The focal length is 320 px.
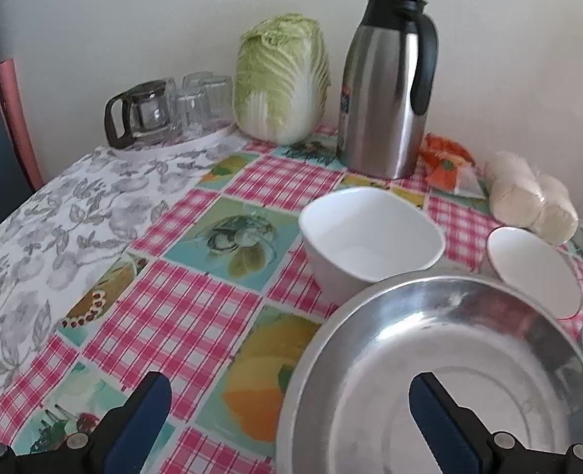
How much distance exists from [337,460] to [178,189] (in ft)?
1.212

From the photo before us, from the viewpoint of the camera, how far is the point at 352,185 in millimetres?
407

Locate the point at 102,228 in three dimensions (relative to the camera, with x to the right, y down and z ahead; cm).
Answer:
(-23.7, -1.9, 34.4)

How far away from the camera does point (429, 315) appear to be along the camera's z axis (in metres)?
0.201

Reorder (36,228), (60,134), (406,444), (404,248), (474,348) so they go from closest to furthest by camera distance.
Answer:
(406,444)
(474,348)
(404,248)
(36,228)
(60,134)

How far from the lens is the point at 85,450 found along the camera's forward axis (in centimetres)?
5.3

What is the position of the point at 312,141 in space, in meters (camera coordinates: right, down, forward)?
(0.036, -0.167, 0.526)

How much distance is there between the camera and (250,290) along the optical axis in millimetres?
271

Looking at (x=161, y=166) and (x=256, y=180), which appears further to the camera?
(x=161, y=166)

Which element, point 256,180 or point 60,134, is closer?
point 256,180

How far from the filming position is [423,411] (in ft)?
0.295

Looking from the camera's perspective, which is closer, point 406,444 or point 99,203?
point 406,444

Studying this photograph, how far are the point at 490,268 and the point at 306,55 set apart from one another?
1.161ft

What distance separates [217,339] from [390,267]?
17.3cm

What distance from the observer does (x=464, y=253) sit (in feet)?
1.032

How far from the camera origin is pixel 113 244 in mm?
321

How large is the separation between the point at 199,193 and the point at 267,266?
0.528 ft

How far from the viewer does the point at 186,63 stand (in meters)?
0.630

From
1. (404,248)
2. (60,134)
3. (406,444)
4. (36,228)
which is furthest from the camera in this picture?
(60,134)

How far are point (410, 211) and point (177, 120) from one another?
1.390ft

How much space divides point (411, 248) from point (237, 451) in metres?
0.217

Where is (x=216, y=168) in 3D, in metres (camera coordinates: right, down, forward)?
(-0.107, -0.100, 0.437)

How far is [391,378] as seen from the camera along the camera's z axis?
17.7 centimetres
